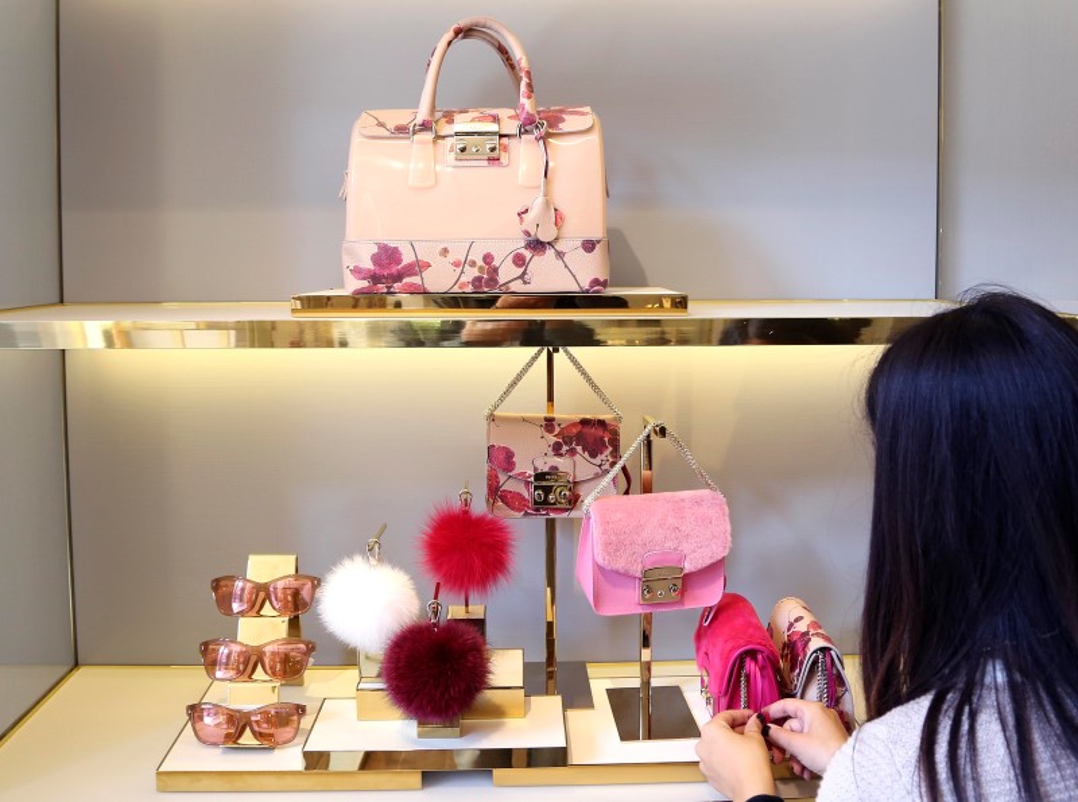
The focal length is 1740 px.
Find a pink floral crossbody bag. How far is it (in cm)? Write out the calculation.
Position in the image: (549, 453)
Edges: (489, 510), (608, 398)
Size in the image = √((608 − 489)² + (510 − 398)²) = 163 px
True size ≈ 20.4 cm
Depth = focal length × true size ÷ size in the image = 1740 × 20.4 ÷ 163 = 217.8 cm
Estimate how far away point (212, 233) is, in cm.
233.3
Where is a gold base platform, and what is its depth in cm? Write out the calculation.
Position in the image: (480, 747)
Edges: (162, 763), (814, 785)
Size in the image = √((814 − 162)² + (785 − 763)²) = 652 px
True size ≈ 78.1 cm
Depth = focal length × true size ÷ size in the image = 1740 × 78.1 ÷ 652 = 208.4 cm
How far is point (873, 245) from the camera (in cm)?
236.6
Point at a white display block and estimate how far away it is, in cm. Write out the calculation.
Position in the image: (404, 737)
Edges: (310, 735), (563, 727)
Size in the image = √((563 − 310)² + (735 − 727)²) = 253 px
True size ≈ 30.9 cm
Depth = focal length × true size ÷ size in the image = 1740 × 30.9 ÷ 253 = 212.5 cm
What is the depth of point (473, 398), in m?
2.384
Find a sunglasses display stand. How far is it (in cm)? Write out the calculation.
Position in the image: (263, 635)
Edges: (248, 746), (275, 554)
Size in the image = √((275 − 248)² + (746 − 554)²) = 194 px
True size ≈ 24.5 cm
Depth = focal length × true size ÷ size in the image = 1740 × 24.5 ÷ 194 = 219.7 cm
